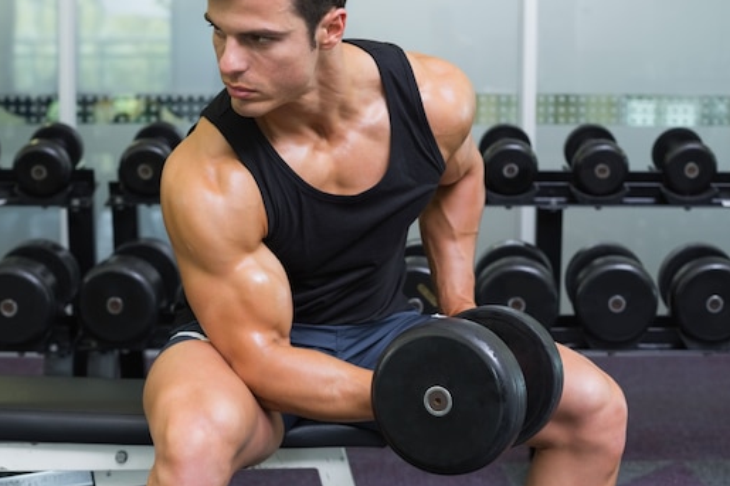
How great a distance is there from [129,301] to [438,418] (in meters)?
1.55

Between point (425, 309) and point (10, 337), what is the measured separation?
107 centimetres

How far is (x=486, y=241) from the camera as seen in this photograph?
14.5 ft

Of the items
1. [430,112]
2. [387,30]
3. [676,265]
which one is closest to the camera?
[430,112]

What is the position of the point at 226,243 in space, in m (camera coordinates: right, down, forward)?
(-0.20, 0.00, 1.63)

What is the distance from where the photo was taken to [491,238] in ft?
14.5

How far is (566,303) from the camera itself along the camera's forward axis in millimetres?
4406

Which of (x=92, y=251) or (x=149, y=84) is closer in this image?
(x=92, y=251)

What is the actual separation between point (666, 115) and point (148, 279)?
2370mm

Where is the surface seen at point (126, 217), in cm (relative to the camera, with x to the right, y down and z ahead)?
(-76, -8, 355)

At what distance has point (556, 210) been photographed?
11.7 feet

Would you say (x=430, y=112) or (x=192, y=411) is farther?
(x=430, y=112)

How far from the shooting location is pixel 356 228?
1.78 metres

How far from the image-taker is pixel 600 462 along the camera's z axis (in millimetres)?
1733

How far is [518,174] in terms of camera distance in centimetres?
341

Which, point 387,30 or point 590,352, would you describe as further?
point 387,30

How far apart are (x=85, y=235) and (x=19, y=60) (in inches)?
45.6

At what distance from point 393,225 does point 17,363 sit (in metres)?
2.70

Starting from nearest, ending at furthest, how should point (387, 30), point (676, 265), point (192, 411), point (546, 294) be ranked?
point (192, 411), point (546, 294), point (676, 265), point (387, 30)

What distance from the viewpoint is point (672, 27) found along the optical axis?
435 cm

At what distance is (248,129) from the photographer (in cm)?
173

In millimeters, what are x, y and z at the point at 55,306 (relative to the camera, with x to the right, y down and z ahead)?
(-803, 166, 2892)

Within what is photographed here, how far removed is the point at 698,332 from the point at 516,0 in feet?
5.98
